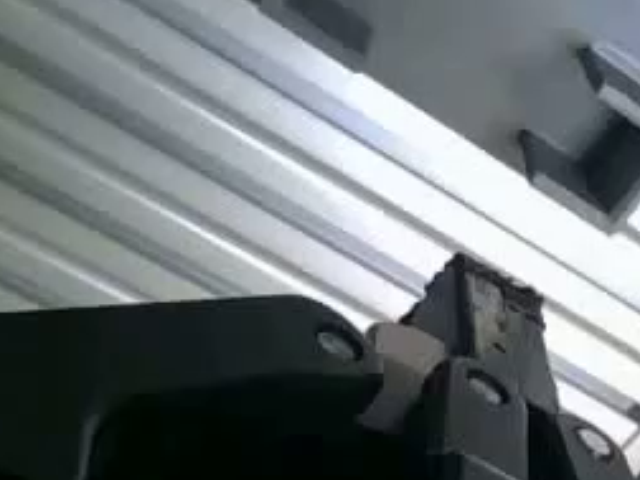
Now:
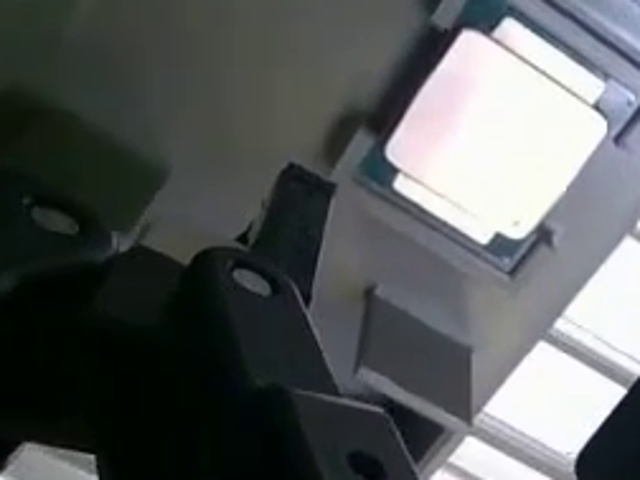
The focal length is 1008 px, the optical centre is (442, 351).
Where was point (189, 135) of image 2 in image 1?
out of view
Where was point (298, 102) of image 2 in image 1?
out of view
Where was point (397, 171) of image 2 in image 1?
out of view
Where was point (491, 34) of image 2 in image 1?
out of view
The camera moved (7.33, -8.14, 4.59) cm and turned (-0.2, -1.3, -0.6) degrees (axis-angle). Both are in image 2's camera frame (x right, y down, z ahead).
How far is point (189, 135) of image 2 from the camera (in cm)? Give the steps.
Match in image 1: out of view, so can't triangulate
Depth by eye ≈ 25.0 cm
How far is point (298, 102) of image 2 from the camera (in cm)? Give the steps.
Match in image 1: out of view, so can't triangulate
Depth by eye ≈ 24.6 cm
